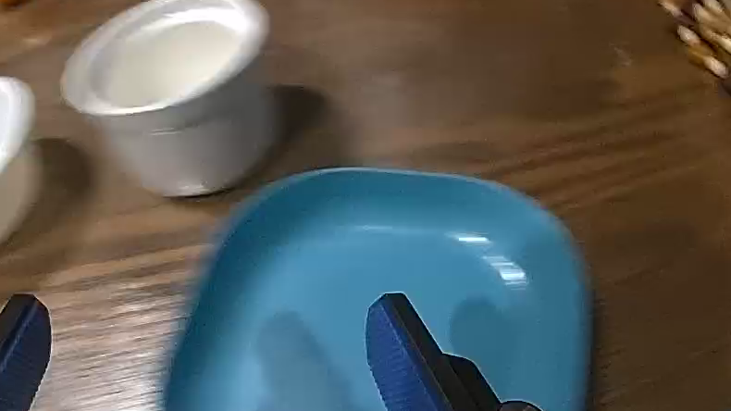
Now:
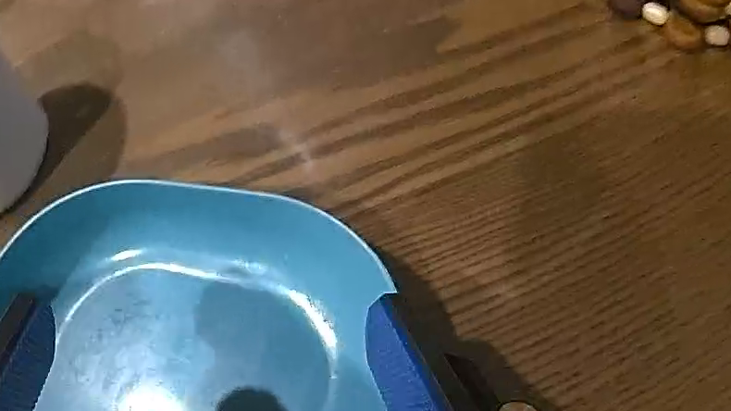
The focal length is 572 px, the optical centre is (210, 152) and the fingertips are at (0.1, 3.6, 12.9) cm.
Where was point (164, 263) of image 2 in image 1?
[394, 243]
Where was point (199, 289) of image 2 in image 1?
[428, 264]
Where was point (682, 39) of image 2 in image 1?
out of view
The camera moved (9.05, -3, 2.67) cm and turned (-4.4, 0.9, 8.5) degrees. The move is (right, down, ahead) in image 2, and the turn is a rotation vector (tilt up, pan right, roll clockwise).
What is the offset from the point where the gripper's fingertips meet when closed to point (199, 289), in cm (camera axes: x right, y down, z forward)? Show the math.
Same point in image 1: (428, 264)
Lens distortion: too large to triangulate
Depth: about 16.6 cm
Right of the camera = (x - centre x) * depth / focal length = (199 - 210) * 16.6 / 572 = -0.3 cm
Down from the camera = (y - centre y) * depth / focal length = (289 - 152) * 16.6 / 572 = 4.0 cm
From the fingertips = (right, down, depth) - fingertips = (-0.3, 4.0, 16.6) - (0.1, 3.6, 12.9) = (-0.4, 0.4, 3.7) cm
Would the fingertips close on that exact spot? no
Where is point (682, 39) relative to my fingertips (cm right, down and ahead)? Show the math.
Same point in image 1: out of view, so can't triangulate
Depth: about 14.4 cm
Right of the camera: about 16.2 cm
Down from the camera: about -3.9 cm
From the fingertips = (right, down, depth) - fingertips = (16.2, -3.9, 14.4) - (0.1, 3.6, 12.9) = (16.1, -7.5, 1.5) cm
Would the fingertips close on that exact spot? no
